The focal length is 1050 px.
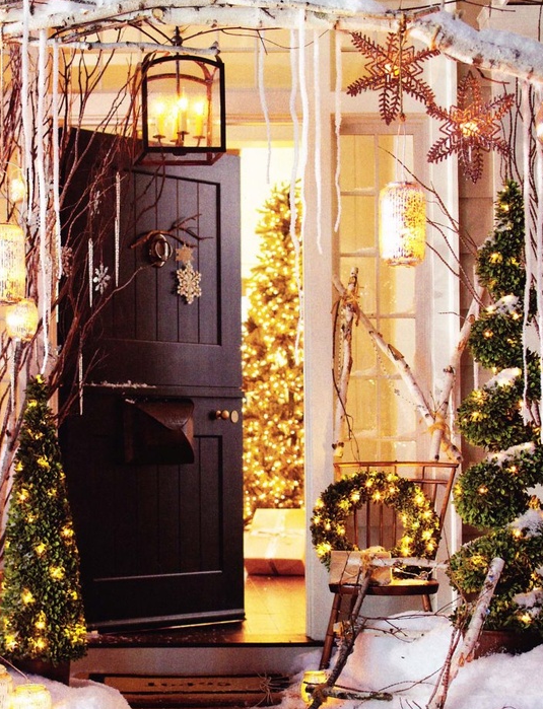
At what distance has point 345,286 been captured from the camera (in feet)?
17.1

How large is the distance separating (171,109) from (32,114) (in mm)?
1281

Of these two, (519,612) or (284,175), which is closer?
(519,612)

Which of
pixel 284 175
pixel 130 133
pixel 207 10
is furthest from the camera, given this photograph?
pixel 284 175

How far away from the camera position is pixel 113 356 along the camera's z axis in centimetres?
520

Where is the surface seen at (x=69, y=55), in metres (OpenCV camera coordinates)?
(-1.00, -1.49, 5.24)

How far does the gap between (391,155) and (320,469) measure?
1572 millimetres

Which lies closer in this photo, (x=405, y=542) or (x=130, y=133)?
(x=405, y=542)

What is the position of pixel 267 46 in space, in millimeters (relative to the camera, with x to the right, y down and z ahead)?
(-20, -1531, 5234)

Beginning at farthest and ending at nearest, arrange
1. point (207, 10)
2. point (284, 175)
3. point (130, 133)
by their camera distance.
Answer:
point (284, 175) > point (130, 133) > point (207, 10)

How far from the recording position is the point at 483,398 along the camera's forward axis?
3.96 meters

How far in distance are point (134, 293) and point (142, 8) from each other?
3.03 metres

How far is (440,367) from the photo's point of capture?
509 centimetres

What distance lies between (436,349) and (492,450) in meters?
1.17

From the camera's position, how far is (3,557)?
4122 mm

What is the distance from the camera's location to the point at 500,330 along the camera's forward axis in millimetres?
3964

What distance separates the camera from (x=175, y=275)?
216 inches

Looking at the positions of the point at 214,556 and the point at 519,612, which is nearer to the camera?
the point at 519,612

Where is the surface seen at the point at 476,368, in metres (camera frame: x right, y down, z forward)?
(0.96, 0.07, 4.95)

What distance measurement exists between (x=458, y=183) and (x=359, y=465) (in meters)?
1.45

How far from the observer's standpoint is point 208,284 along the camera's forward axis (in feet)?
18.4

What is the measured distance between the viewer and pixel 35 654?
3816mm

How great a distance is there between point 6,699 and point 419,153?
10.6ft
